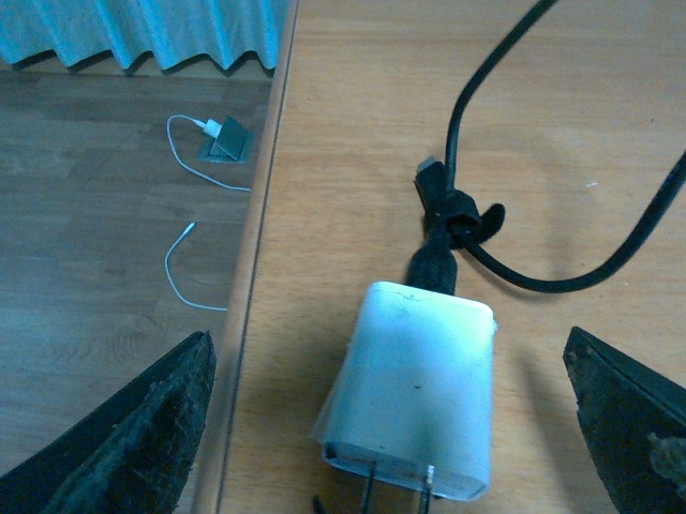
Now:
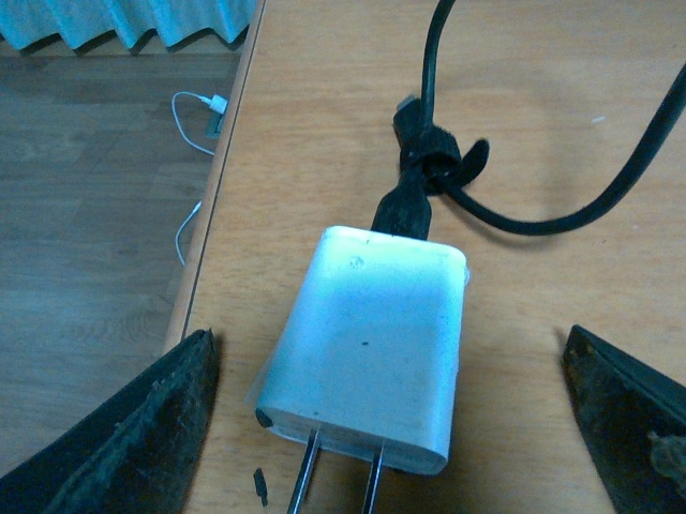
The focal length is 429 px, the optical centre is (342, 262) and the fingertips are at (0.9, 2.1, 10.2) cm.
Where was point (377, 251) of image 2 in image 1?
[420, 305]
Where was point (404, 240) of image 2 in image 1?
[442, 296]
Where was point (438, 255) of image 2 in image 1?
[472, 310]
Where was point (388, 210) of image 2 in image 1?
[421, 265]
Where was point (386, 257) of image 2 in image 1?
[428, 311]
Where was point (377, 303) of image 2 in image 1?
[424, 352]
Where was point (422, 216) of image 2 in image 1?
[451, 272]
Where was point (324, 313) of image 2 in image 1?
[379, 359]
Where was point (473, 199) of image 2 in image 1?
[491, 256]
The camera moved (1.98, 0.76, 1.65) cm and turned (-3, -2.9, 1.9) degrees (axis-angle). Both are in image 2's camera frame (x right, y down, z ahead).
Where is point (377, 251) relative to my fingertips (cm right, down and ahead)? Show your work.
Match in image 1: (420, 305)
Lens distortion: small
Without the rotation = (420, 305) rotated by (3, 2.9, -1.9) degrees = (443, 280)
Parallax in x = 443 − 377 = 66 px
Pixels from centre = 443 − 342 = 101 px
Depth = (focal length × move right − pixels from centre × move ahead) ÷ parallax = (429 × 1.98 − 101 × 1.65) ÷ 66 = (849.42 − 166.65) ÷ 66 = 682.77 ÷ 66 = 10.3 cm
Right of the camera = (x − centre x) × depth ÷ focal length = (377 − 342) × 10.3 ÷ 429 = 0.8 cm
Down from the camera = (y − centre y) × depth ÷ focal length = (251 − 262) × 10.3 ÷ 429 = -0.3 cm
Offset = (right, down, depth) − fingertips = (0.8, -0.3, 10.3) − (0.9, 2.1, 10.2) = (-0.1, -2.4, 0.1) cm
Between the fingers? no
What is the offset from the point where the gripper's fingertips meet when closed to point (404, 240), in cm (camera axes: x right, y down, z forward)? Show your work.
Match in image 1: (442, 296)
Lens distortion: small
Without the rotation = (442, 296) rotated by (3, 2.9, -1.9) degrees = (466, 270)
Parallax in x = 466 − 404 = 62 px
Pixels from centre = 466 − 342 = 124 px
Depth = (focal length × move right − pixels from centre × move ahead) ÷ parallax = (429 × 1.98 − 124 × 1.65) ÷ 62 = (849.42 − 204.6) ÷ 62 = 644.82 ÷ 62 = 10.4 cm
Right of the camera = (x − centre x) × depth ÷ focal length = (404 − 342) × 10.4 ÷ 429 = 1.5 cm
Down from the camera = (y − centre y) × depth ÷ focal length = (240 − 262) × 10.4 ÷ 429 = -0.5 cm
Offset = (right, down, depth) − fingertips = (1.5, -0.5, 10.4) − (0.9, 2.1, 10.2) = (0.6, -2.6, 0.2) cm
Between the fingers? no
